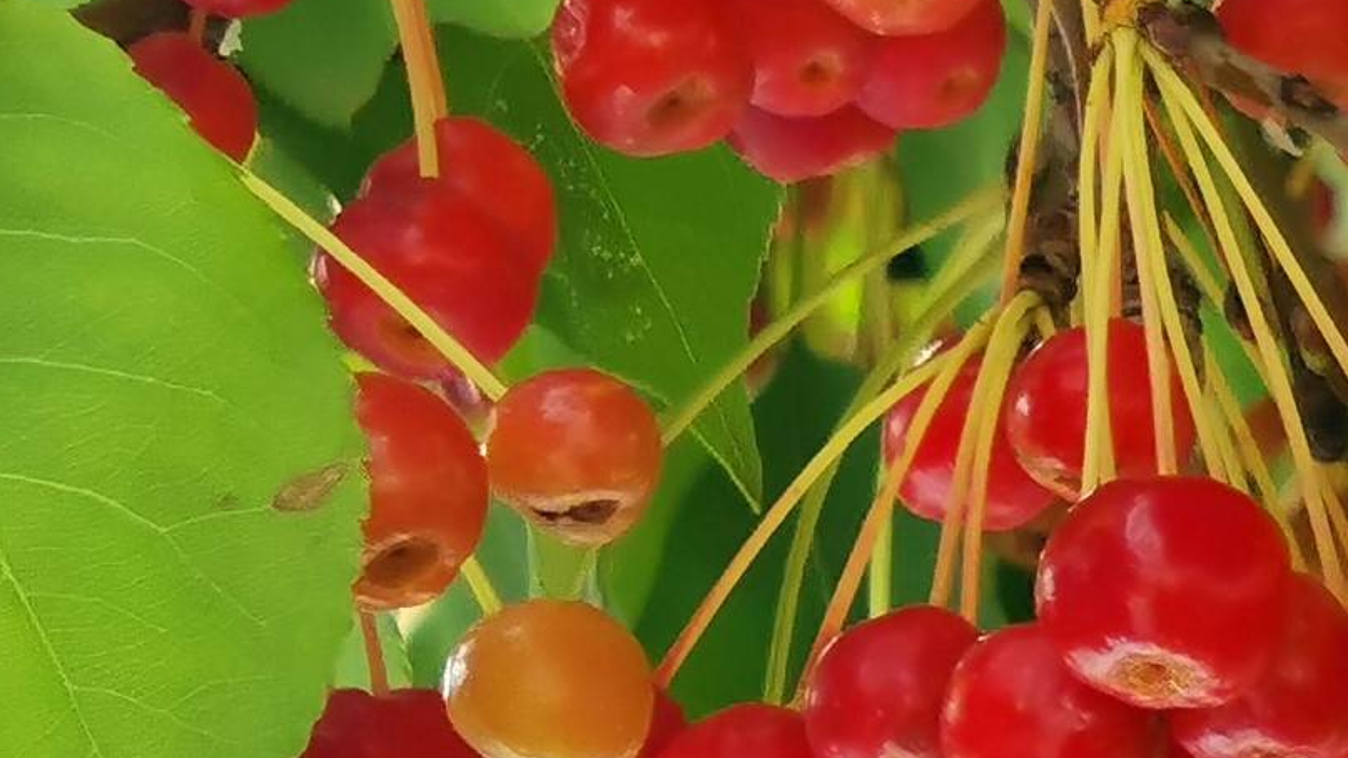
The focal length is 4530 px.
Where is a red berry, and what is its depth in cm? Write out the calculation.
Position in the image: (1165, 590)
Endpoints: (1034, 586), (1285, 593)
Size in pixels = sqrt((1285 - 1034)^2 + (593 - 586)^2) = 251 px
Real size ≈ 1.1 cm
Distance from the camera = focal length * real size / size in pixels = 4530 * 1.1 / 251 = 19.9 cm
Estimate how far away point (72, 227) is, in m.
0.18
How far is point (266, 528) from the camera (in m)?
0.18
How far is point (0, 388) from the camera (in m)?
0.18
